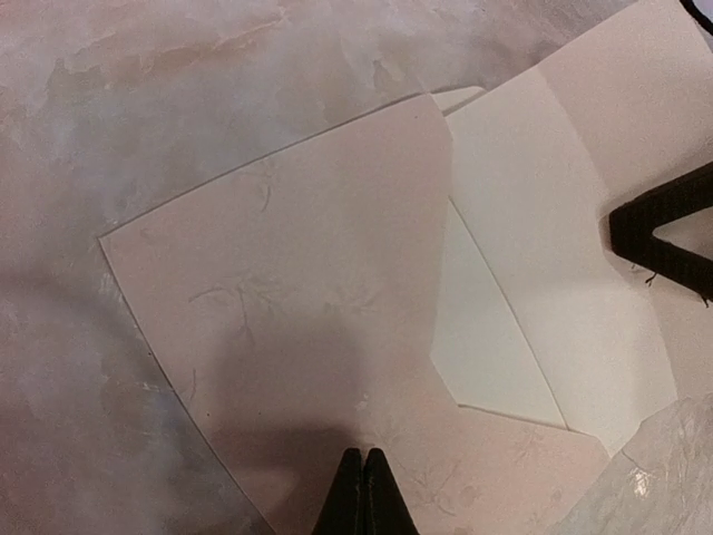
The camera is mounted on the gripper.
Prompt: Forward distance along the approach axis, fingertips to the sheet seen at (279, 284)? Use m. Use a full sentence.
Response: Along where the gripper points, the separation between its tips and the sheet seen at (279, 284) is 0.026 m.

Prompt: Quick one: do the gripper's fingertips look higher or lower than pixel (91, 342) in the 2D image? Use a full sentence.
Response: The gripper's fingertips are lower in the 2D image.

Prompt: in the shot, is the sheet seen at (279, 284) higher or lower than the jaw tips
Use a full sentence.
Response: In the shot, the sheet seen at (279, 284) appears higher than the jaw tips.

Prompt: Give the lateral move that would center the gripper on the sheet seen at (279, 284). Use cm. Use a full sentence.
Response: To line the gripper up with the sheet seen at (279, 284), it needs to move 2.1 cm to the left.

